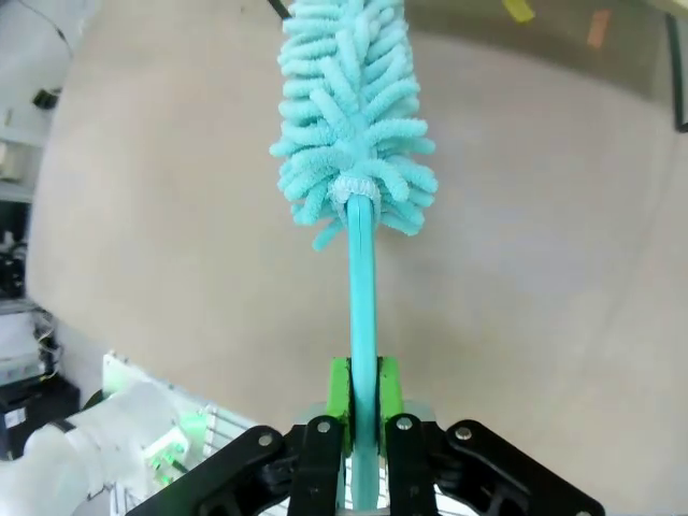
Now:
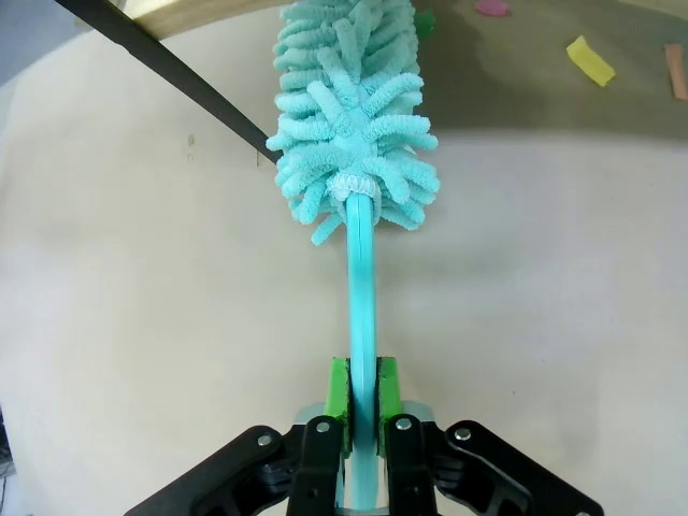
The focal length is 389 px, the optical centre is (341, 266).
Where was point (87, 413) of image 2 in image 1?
[112, 179]
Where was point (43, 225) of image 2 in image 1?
[122, 51]
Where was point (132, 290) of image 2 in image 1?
[176, 94]
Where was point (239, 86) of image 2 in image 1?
out of view
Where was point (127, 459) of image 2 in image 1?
[129, 213]
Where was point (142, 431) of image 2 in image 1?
[148, 189]
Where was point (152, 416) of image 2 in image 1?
[159, 178]
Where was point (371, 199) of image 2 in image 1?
moved
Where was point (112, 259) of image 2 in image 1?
[168, 74]
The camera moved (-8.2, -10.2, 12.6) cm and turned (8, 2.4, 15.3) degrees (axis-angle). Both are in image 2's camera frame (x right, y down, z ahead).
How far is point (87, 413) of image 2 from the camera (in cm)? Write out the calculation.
In image 1: (112, 179)
Lens distortion: too large to triangulate
Depth: about 27.7 cm
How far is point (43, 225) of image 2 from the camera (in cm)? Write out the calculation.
In image 1: (122, 51)
Lens distortion: too large to triangulate
Depth: about 29.7 cm
